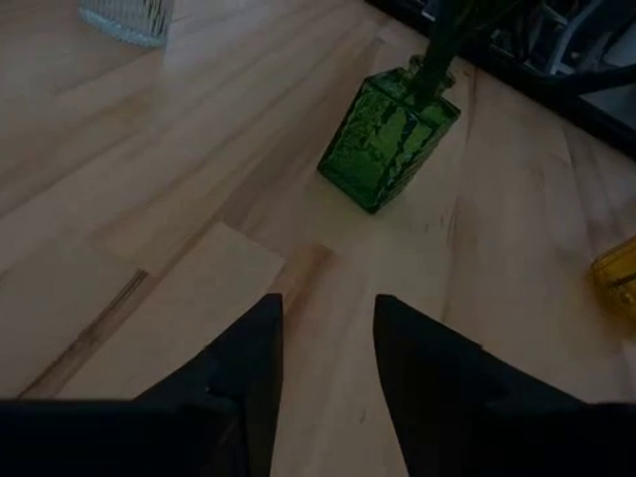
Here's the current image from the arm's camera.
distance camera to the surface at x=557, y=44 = 0.66 meters
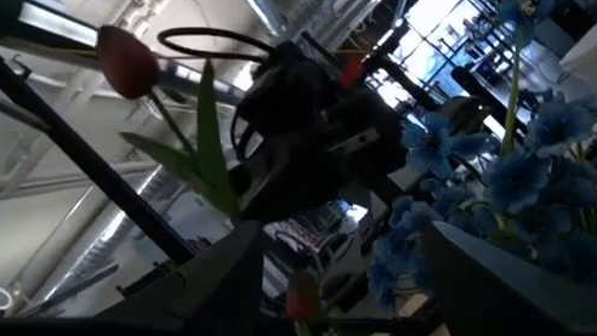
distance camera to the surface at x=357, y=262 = 1.23 meters
